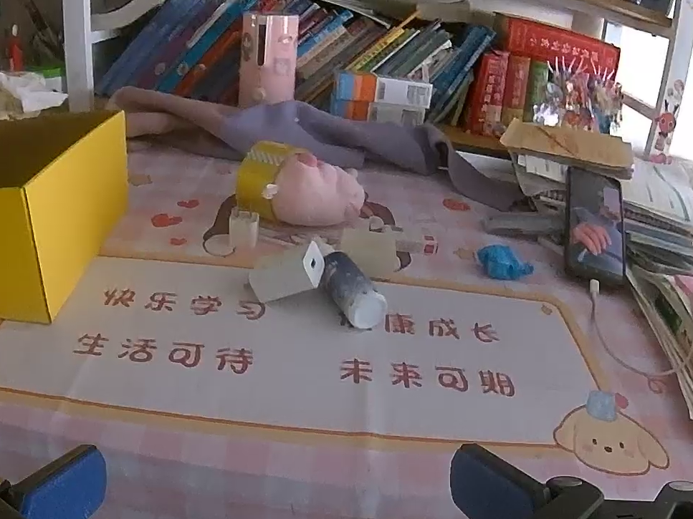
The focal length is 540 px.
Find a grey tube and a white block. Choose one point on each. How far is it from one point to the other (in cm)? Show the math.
Grey tube: pixel (352, 293), depth ≈ 41.6 cm
White block: pixel (287, 275), depth ≈ 42.3 cm
Offset across the image ≈ 5.2 cm
Depth offset = 42.3 - 41.6 = 0.7 cm
Distance = sqrt(offset across the image^2 + depth offset^2) = sqrt(5.2^2 + 0.7^2) = 5.2 cm
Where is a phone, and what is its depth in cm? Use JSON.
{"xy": [593, 236], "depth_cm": 51.5}
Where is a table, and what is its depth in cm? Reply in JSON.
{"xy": [223, 490], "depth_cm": 31.7}
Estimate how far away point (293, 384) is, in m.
0.37
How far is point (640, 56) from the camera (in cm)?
72.9
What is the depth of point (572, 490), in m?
0.08
